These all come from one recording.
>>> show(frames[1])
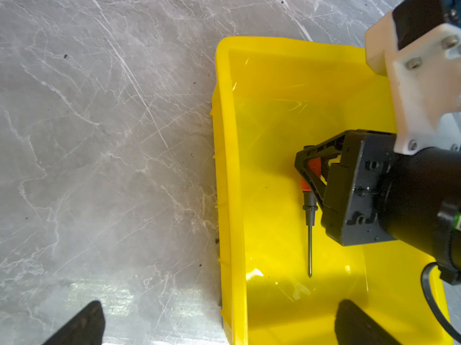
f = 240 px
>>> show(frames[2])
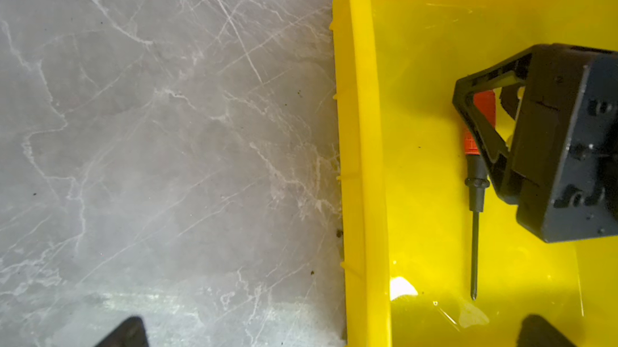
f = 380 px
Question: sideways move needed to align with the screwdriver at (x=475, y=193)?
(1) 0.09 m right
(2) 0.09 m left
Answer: (1) 0.09 m right

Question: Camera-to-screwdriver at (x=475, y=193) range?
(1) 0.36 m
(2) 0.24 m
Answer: (2) 0.24 m

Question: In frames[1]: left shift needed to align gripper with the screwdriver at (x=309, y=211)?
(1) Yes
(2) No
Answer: (2) No

